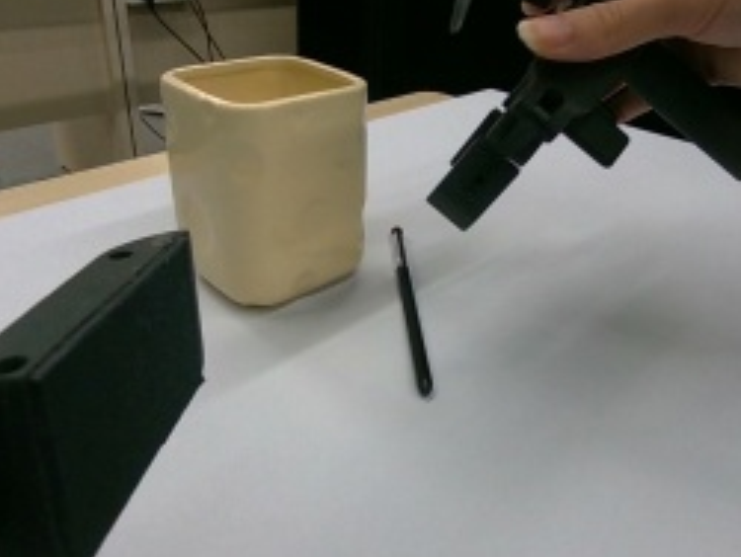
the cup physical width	0.098 metres.
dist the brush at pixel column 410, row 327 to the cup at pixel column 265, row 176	0.102 metres.
